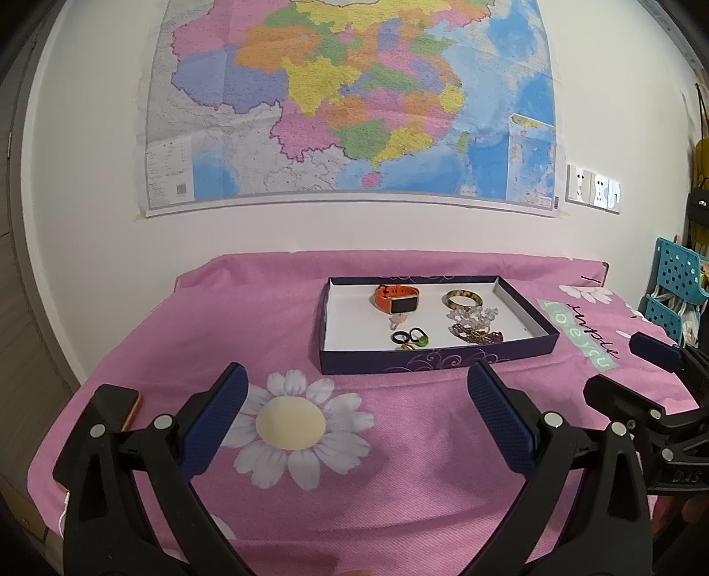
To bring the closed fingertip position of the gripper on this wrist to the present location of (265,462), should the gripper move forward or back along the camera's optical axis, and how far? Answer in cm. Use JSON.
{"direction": "forward", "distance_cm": 4.3}

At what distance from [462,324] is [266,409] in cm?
27.1

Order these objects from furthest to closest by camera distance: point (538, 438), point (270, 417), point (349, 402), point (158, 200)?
point (158, 200)
point (349, 402)
point (270, 417)
point (538, 438)

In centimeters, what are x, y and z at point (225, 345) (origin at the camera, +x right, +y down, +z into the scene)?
(-16.4, 7.4, 31.0)

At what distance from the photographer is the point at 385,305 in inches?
15.06

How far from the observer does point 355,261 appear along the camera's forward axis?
1.659 feet

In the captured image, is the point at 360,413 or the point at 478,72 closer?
the point at 360,413

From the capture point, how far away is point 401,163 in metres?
0.45

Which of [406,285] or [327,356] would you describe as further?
[406,285]

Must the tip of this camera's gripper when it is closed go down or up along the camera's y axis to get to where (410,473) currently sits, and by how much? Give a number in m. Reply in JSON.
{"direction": "down", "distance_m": 0.108}

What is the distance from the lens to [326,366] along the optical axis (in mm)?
270

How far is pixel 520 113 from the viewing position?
15.73 inches

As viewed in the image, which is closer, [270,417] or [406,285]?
[270,417]

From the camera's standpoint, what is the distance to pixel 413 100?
15.78 inches

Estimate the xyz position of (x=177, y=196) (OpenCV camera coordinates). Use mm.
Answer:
(-377, -189, 462)

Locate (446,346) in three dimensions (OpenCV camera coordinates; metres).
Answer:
(0.111, 0.073, 0.316)

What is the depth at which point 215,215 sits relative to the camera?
0.48 m

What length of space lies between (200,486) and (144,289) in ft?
1.99

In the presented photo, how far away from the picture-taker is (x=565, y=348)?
290mm

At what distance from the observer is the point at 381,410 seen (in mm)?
232

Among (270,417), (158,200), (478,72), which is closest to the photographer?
(270,417)

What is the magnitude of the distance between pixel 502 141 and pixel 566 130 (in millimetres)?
198

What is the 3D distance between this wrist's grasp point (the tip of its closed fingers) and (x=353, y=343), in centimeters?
19.7

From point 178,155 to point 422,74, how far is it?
1.651 ft

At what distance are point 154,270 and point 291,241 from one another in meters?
0.37

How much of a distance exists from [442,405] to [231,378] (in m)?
0.21

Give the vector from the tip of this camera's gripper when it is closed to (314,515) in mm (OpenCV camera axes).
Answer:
(-28, 122, 5)
